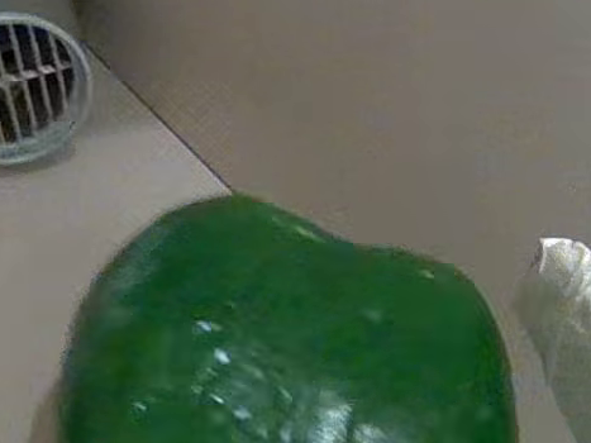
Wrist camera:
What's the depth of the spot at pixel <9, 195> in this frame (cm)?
27.8 centimeters.
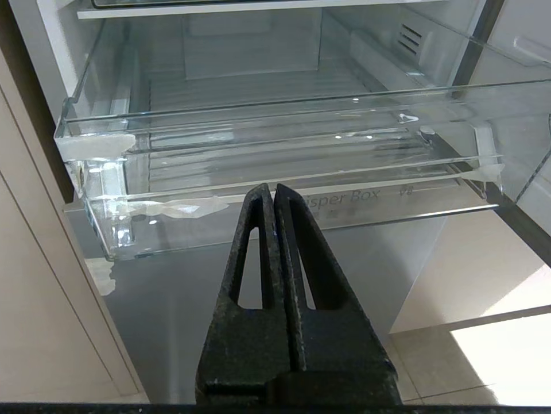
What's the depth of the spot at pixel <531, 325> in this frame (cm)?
121.8 centimeters.
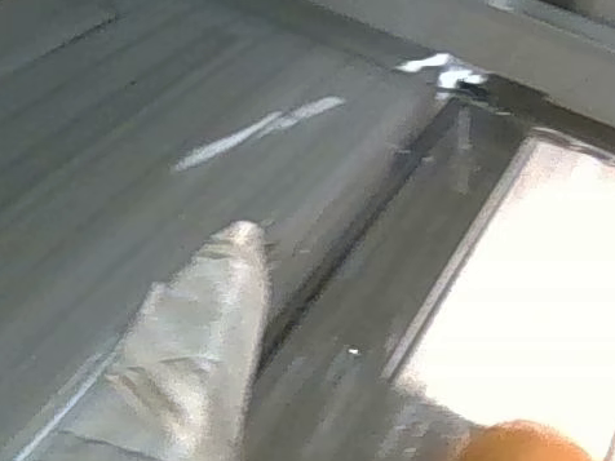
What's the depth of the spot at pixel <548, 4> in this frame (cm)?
45.5 centimeters.
